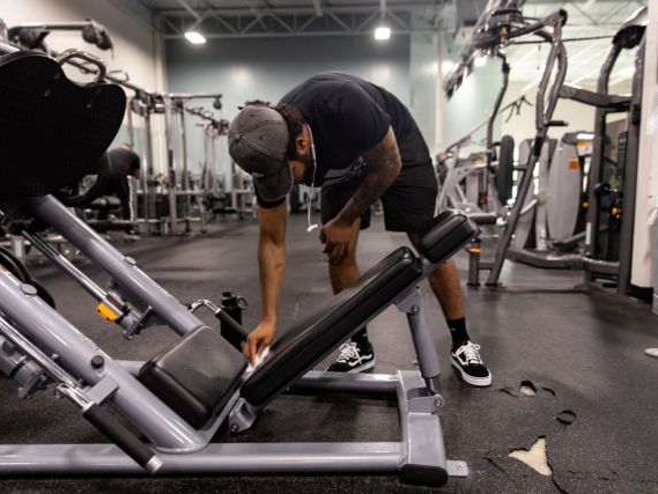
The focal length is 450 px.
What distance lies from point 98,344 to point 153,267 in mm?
1964

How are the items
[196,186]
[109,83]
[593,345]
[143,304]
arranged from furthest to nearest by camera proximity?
[196,186] → [593,345] → [143,304] → [109,83]

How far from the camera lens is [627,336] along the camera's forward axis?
1.99 meters

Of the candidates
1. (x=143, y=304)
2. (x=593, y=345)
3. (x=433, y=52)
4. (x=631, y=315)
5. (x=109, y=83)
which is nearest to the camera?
(x=109, y=83)

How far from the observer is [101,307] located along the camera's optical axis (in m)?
1.28

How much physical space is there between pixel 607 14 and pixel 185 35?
8567 millimetres

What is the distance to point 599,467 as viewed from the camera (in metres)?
1.03

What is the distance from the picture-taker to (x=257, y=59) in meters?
10.8

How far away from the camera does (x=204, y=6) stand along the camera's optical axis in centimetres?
974

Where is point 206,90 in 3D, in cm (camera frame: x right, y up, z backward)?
(-298, 380, -1095)

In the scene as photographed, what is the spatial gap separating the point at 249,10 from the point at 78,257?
7.96m

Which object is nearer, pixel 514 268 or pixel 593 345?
pixel 593 345

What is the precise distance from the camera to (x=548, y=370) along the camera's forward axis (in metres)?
1.62

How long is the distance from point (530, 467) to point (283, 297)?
1892 mm

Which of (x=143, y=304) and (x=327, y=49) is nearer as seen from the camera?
(x=143, y=304)

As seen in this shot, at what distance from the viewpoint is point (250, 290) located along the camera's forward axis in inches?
115

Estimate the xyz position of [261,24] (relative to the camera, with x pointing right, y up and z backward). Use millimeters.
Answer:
(-1557, 5170, -10438)

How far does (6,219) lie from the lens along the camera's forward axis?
1.31 m

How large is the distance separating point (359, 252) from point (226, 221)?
16.8 feet

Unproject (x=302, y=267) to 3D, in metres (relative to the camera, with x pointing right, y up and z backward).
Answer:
(-0.23, -0.18, -3.81)

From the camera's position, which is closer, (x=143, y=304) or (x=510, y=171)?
(x=143, y=304)

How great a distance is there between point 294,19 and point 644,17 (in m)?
8.93

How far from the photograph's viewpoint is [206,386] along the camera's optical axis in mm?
1022
